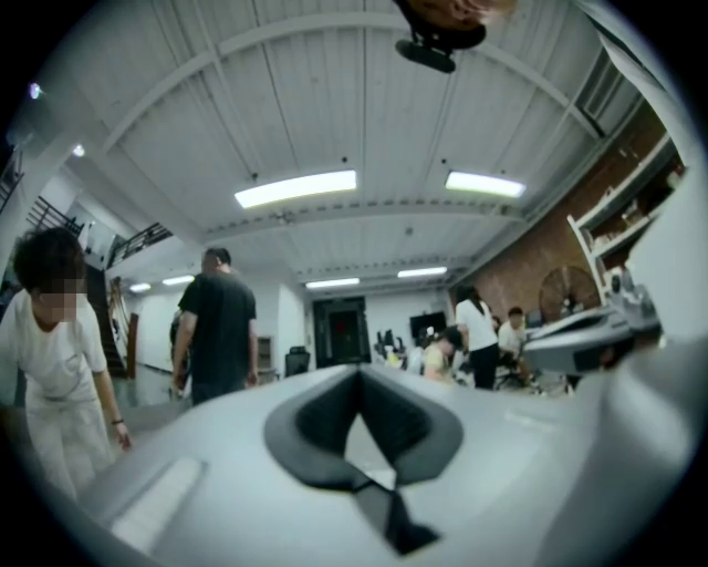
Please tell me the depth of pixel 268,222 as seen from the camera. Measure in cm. 209.5 cm
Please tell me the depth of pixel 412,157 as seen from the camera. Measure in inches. 59.4 in
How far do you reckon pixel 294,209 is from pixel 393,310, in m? 3.965 m
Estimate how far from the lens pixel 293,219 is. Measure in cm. 208.4 cm
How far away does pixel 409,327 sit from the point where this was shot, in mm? 4811 mm
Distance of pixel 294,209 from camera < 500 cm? Yes
